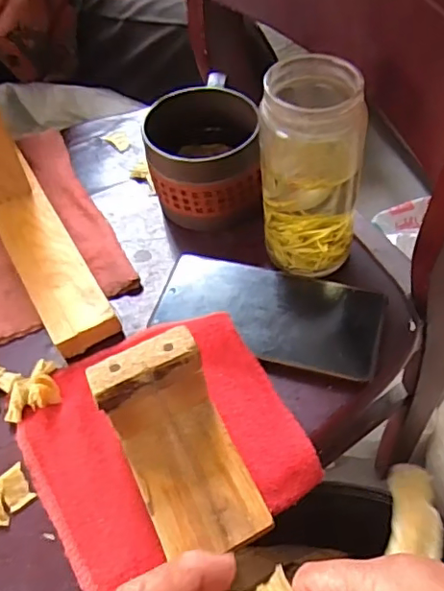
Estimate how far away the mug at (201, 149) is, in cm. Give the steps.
Edge pixels: (201, 86), (201, 230)
Real size ≈ 12.1 cm
Apparent size = 230 − 86 = 144 px
Focal length ≈ 560 px
Distance = focal length × real size / apparent size = 560 × 12.1 / 144 = 47.1 cm
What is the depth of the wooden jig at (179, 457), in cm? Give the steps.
Edge pixels: (133, 346), (226, 552)
Real size ≈ 12.5 cm
Apparent size = √((226 − 133)² + (552 − 346)²) = 226 px
Distance = focal length × real size / apparent size = 560 × 12.5 / 226 = 31.0 cm
